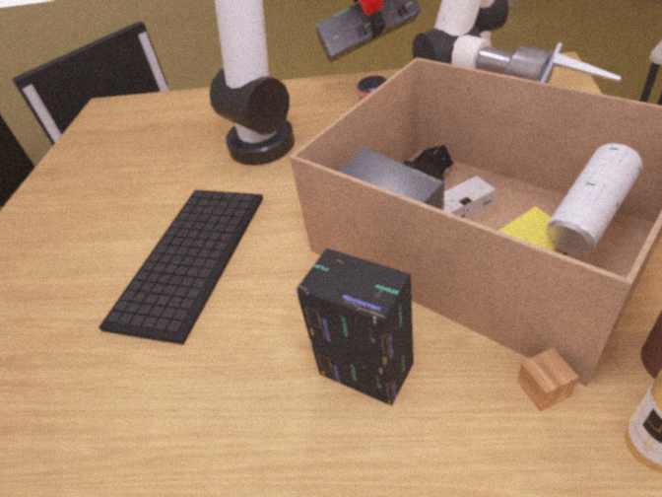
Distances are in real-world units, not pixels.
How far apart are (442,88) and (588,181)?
31.0cm

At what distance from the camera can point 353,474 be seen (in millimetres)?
512

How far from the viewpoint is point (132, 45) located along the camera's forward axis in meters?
1.555

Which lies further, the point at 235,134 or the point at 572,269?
the point at 235,134

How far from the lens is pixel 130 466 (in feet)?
1.803

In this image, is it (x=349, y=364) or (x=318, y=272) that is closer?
(x=318, y=272)

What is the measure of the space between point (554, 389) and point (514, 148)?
0.396 metres

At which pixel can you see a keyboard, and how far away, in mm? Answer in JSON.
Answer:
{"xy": [183, 267], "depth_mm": 739}

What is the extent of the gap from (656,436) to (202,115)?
98.2 cm

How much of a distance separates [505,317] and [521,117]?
0.324 m

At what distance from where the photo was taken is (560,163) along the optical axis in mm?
731

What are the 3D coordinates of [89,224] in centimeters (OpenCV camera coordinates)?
(-42.3, -4.2, 87.4)

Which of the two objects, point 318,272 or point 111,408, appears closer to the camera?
point 318,272

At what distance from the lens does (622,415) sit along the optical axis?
51.7 centimetres

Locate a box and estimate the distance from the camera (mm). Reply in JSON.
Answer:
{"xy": [469, 197], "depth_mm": 737}

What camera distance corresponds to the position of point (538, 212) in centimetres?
61.0

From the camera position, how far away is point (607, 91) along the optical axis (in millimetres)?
2469

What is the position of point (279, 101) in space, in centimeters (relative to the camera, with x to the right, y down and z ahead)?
(-9.2, -26.1, 88.7)

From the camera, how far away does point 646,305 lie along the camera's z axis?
607 mm
